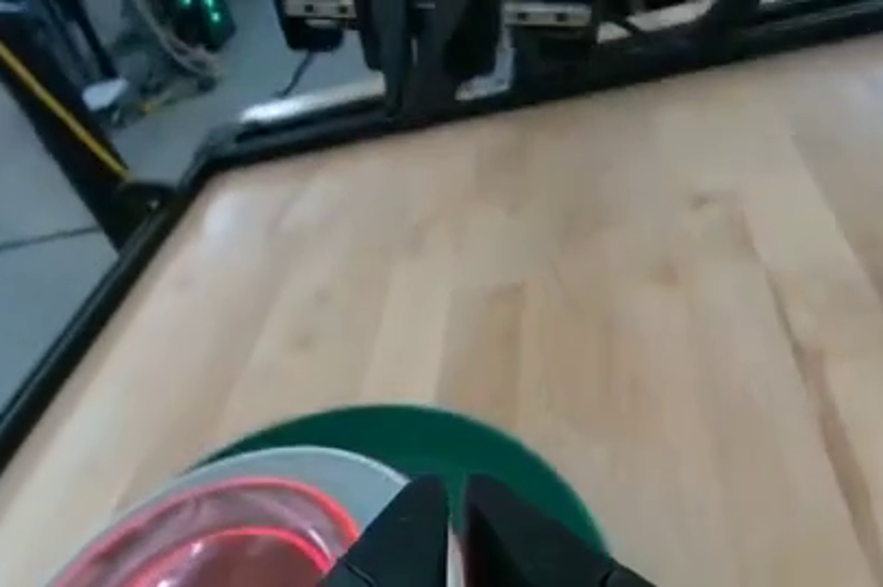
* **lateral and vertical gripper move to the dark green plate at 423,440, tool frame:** 0.005 metres right / 0.078 metres down
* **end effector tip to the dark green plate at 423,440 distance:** 0.222 metres
